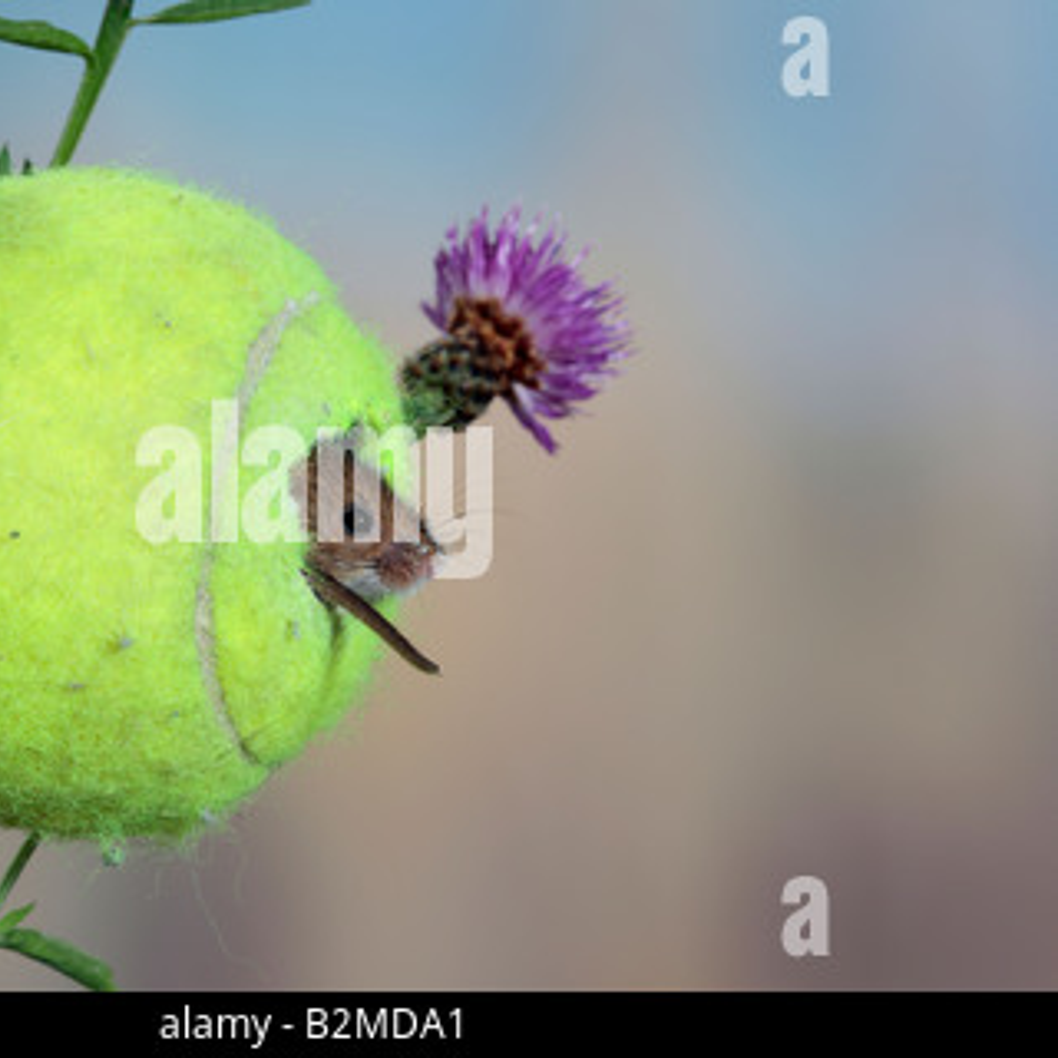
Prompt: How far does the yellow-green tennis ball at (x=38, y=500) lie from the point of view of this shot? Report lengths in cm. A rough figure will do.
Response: Approximately 26 centimeters

